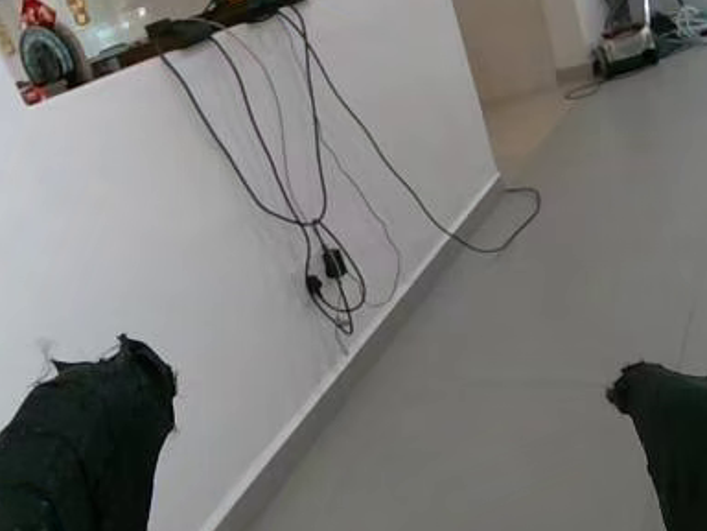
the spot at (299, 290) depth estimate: 152.8 cm
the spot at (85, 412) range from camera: 8.6 cm
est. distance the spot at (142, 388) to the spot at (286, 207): 141.3 cm
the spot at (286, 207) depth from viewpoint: 150.3 cm
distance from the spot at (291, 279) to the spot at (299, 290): 3.3 cm
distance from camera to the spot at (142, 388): 10.0 cm
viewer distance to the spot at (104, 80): 117.0 cm
